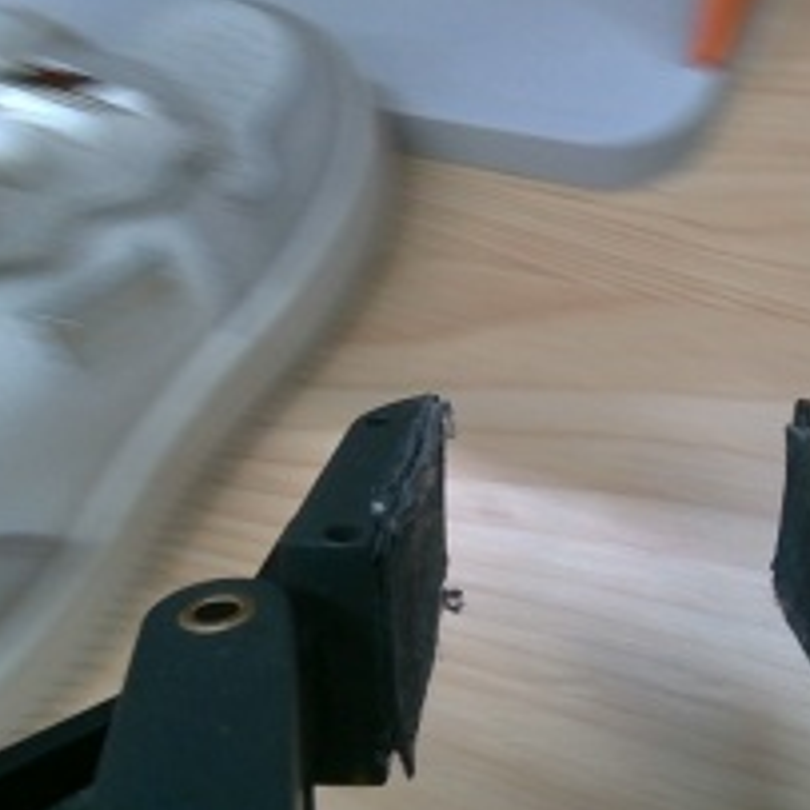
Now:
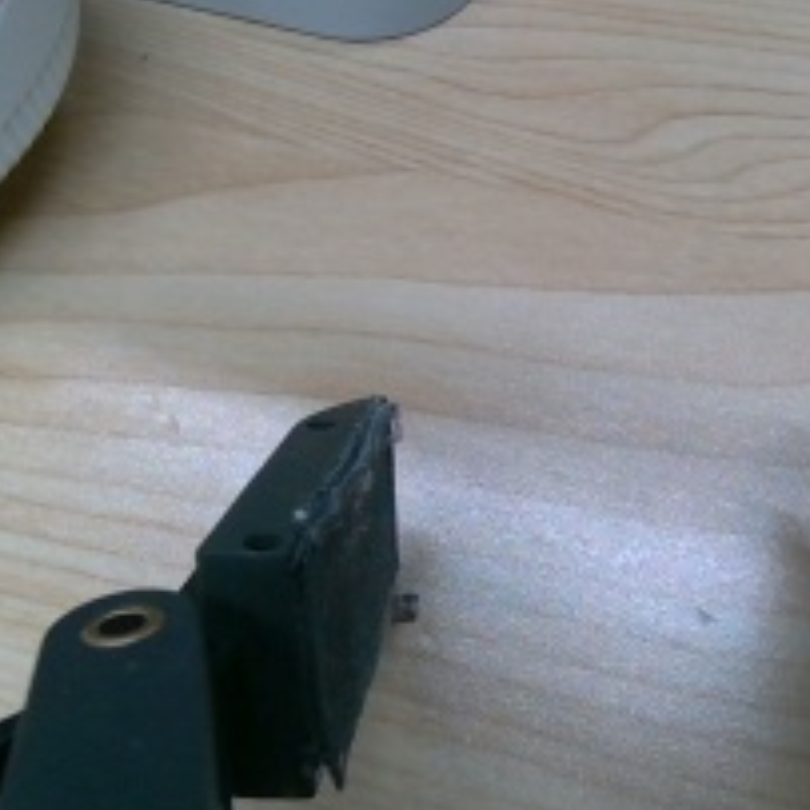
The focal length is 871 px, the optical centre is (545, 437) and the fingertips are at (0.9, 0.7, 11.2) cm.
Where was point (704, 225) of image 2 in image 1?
out of view
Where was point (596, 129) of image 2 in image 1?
out of view
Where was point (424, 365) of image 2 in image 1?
[686, 464]
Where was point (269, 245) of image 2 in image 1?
[555, 366]
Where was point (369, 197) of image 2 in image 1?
[633, 324]
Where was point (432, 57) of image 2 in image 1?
[674, 201]
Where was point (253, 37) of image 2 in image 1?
[532, 191]
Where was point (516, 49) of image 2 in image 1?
[744, 190]
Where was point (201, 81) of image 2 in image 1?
[496, 231]
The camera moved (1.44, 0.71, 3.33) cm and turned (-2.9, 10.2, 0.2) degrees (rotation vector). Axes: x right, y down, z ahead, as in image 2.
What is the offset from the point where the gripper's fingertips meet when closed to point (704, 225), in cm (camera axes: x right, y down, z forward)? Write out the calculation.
Match in image 1: out of view, so can't triangulate
Depth ≈ 13.6 cm
Right of the camera = (x - centre x) * depth / focal length = (704 - 545) * 13.6 / 871 = 2.5 cm
Down from the camera = (y - centre y) * depth / focal length = (225 - 437) * 13.6 / 871 = -3.3 cm
From the fingertips = (right, down, depth) - fingertips = (2.5, -3.3, 13.6) - (0.9, 0.7, 11.2) = (1.6, -4.0, 2.4) cm
Would closing now pinch that exact spot? no
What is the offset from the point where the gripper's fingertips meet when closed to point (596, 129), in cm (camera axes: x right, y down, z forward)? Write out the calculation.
Match in image 1: out of view, so can't triangulate
Depth ≈ 14.6 cm
Right of the camera = (x - centre x) * depth / focal length = (596 - 545) * 14.6 / 871 = 0.9 cm
Down from the camera = (y - centre y) * depth / focal length = (129 - 437) * 14.6 / 871 = -5.2 cm
From the fingertips = (right, down, depth) - fingertips = (0.9, -5.2, 14.6) - (0.9, 0.7, 11.2) = (0.0, -5.9, 3.4) cm
Would closing now pinch that exact spot? no
